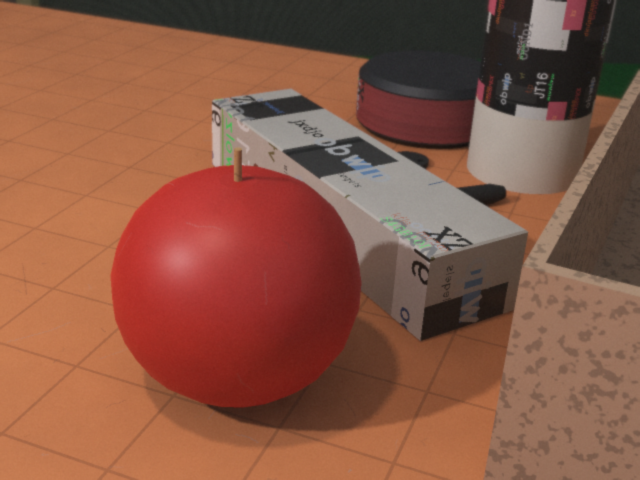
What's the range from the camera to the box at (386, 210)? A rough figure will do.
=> 34 centimeters
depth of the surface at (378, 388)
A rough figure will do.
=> 30 centimeters
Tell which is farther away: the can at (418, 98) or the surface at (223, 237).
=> the can at (418, 98)
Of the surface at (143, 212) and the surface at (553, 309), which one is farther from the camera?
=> the surface at (143, 212)
